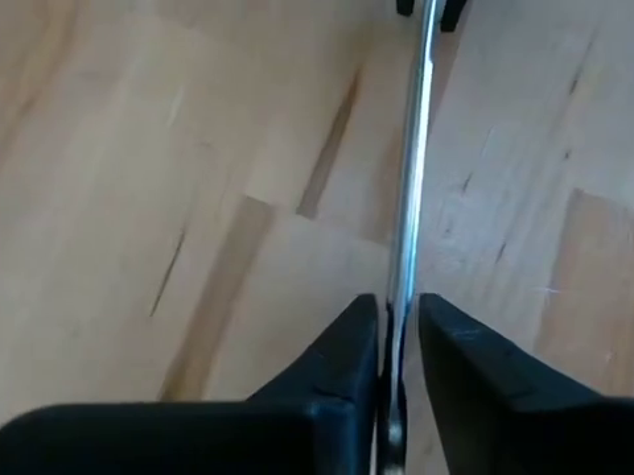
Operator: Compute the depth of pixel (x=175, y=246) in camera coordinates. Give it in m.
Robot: 0.115
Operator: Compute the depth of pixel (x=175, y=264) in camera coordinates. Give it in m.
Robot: 0.115
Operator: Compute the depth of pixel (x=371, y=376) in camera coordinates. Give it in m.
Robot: 0.080
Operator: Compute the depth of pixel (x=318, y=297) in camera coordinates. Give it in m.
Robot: 0.112
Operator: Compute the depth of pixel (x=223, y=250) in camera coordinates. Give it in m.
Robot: 0.115
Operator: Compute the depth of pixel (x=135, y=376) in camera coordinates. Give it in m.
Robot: 0.109
